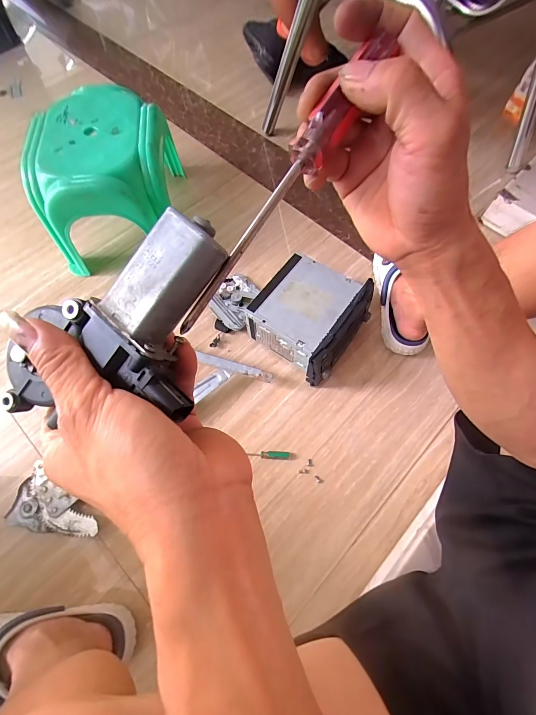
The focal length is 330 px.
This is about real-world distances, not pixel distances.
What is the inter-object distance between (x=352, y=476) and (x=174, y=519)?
544 mm

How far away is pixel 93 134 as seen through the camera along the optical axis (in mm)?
638

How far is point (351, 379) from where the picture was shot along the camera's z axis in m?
0.69

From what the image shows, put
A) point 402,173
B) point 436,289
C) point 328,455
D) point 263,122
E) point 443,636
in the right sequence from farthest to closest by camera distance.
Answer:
point 263,122 > point 328,455 > point 443,636 > point 436,289 > point 402,173

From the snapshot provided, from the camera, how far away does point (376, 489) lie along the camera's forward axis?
607 mm

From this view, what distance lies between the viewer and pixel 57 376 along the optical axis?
0.527ft

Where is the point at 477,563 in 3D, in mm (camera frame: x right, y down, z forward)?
(229, 226, 365)

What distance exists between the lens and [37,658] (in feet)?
1.27

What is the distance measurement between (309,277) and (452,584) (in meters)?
0.51

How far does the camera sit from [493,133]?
1.03 m

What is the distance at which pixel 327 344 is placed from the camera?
23.02 inches

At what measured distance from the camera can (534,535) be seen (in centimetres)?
34.3

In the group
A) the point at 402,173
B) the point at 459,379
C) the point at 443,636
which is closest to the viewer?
the point at 402,173

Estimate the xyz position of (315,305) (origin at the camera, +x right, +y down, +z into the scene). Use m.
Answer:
(0.090, -0.098, 0.629)

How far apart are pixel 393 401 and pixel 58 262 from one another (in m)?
0.81

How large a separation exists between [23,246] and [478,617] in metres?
1.05

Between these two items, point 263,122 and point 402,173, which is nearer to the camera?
point 402,173

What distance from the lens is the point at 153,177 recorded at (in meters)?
0.64

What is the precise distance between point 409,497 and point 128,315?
1.997 feet

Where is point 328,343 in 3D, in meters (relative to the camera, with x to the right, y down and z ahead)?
(0.107, -0.026, 0.592)

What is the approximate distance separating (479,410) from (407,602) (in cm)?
23.1

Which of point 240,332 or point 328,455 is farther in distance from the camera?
point 240,332

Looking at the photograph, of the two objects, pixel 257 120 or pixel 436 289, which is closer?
pixel 436 289
